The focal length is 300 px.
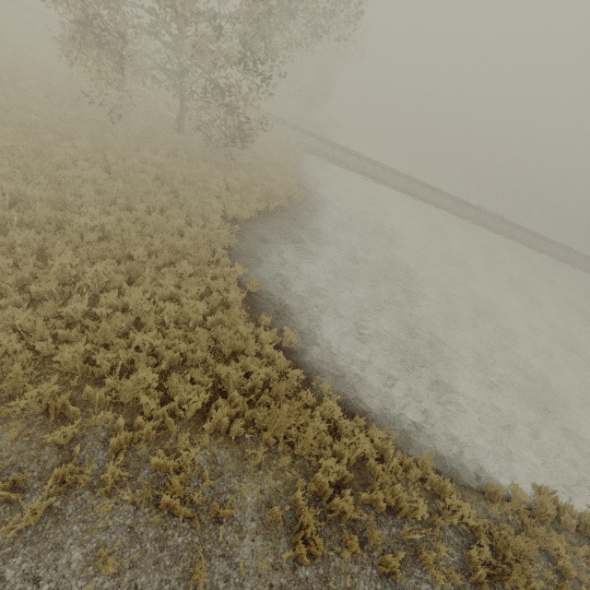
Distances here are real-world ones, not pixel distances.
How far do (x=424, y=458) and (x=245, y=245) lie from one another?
8672 millimetres

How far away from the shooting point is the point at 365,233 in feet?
55.9

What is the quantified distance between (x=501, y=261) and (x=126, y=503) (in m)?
28.9

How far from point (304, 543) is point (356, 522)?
1.07 m

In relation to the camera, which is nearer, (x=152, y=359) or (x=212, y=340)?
(x=152, y=359)

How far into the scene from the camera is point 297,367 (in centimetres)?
771

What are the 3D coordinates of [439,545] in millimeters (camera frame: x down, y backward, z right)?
(4550, -5363, 2623)

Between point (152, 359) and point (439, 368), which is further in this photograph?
point (439, 368)

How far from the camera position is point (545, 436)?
384 inches

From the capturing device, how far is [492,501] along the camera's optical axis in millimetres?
6789

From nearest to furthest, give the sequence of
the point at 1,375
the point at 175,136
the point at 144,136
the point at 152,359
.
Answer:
the point at 1,375 → the point at 152,359 → the point at 144,136 → the point at 175,136

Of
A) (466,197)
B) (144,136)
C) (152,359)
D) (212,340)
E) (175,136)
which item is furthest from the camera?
(466,197)

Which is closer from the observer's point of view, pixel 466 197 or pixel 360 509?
pixel 360 509

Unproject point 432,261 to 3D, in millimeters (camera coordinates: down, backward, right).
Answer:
(-2058, -18047, 8431)

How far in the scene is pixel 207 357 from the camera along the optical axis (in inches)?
259

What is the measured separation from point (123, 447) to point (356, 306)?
8.43 metres

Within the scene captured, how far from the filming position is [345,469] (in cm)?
564

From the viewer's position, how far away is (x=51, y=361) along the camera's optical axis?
5645 mm

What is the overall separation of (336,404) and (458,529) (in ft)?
10.8

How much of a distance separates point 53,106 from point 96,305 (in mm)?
13278

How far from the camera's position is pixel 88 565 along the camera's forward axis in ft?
12.4
